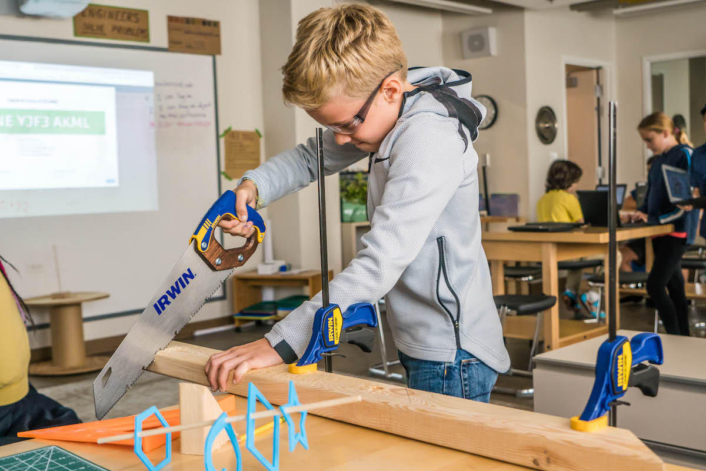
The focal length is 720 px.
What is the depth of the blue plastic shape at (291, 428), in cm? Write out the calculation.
Edges: (290, 380), (306, 449)
True size ≈ 9.4 cm
Size in the image = √((306 − 290)² + (449 − 380)²) = 71 px
Distance from the camera = focal length × true size / size in the image = 720 × 9.4 / 71 = 95.3 cm
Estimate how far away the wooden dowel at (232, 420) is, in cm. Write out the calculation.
Edges: (97, 442), (362, 397)
True size ≈ 35.5 cm
Size in the image = √((362 − 97)² + (442 − 397)²) = 269 px
Distance from the camera = focal length × true size / size in the image = 720 × 35.5 / 269 = 95.0 cm
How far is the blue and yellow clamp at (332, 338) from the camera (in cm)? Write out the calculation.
Edges: (295, 361), (375, 314)
True size ≈ 15.5 cm
Size in the image = √((375 − 295)² + (361 − 314)²) = 93 px
Distance from the camera = focal length × true size / size in the image = 720 × 15.5 / 93 = 120.0 cm
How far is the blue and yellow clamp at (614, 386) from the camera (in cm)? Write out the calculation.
Edges: (657, 334), (573, 429)
True size ≈ 16.3 cm
Size in the image = √((657 − 573)² + (429 − 334)²) = 127 px
Distance from the camera = focal length × true size / size in the image = 720 × 16.3 / 127 = 92.4 cm
